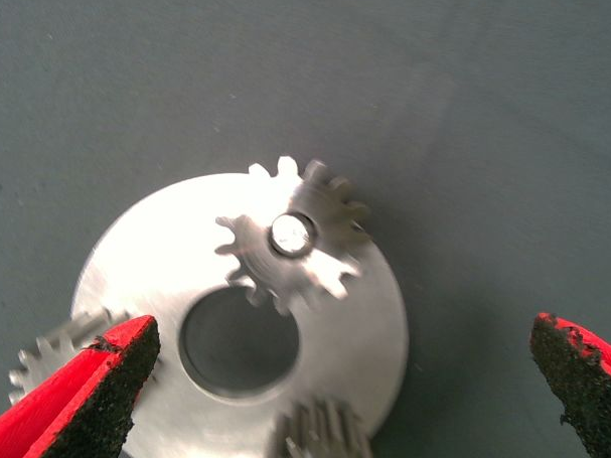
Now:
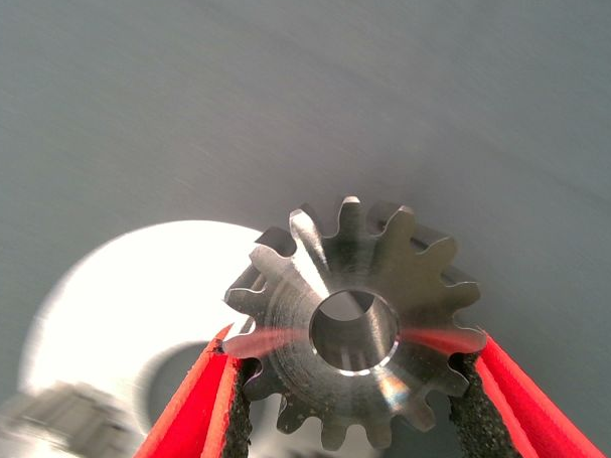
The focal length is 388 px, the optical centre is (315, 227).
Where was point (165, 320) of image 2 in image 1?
[200, 265]
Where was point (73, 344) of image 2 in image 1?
[111, 285]
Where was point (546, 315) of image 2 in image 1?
[561, 276]
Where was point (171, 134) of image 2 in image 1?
[209, 83]
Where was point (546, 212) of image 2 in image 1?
[568, 177]
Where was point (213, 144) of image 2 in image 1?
[250, 95]
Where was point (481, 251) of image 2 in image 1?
[504, 211]
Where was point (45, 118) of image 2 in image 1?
[85, 62]
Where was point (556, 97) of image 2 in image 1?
[587, 62]
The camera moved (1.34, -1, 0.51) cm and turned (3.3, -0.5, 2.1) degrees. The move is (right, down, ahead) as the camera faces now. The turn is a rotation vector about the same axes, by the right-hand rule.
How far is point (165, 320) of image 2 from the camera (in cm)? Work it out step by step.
Match in image 1: (200, 265)
Lens distortion: small
Without the rotation = (200, 265) rotated by (-3.3, 0.5, -2.1) degrees = (205, 292)
Disparity in x = 205 − 165 = 40 px
Pixels from centre = 205 − 315 = -110 px
Depth = (focal length × move right − pixels from centre × move ahead) ÷ disparity = (388 × 1.34 − (-110) × 0.51) ÷ 40 = (519.92 − (-56.1)) ÷ 40 = 576.02 ÷ 40 = 14.4 cm
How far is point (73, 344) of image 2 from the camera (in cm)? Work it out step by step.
Match in image 1: (111, 285)
Lens distortion: small
Without the rotation = (111, 285) rotated by (-3.3, 0.5, -2.1) degrees = (116, 315)
Disparity in x = 116 − 73 = 43 px
Pixels from centre = 116 − 315 = -199 px
Depth = (focal length × move right − pixels from centre × move ahead) ÷ disparity = (388 × 1.34 − (-199) × 0.51) ÷ 43 = (519.92 − (-101.49)) ÷ 43 = 621.41 ÷ 43 = 14.5 cm
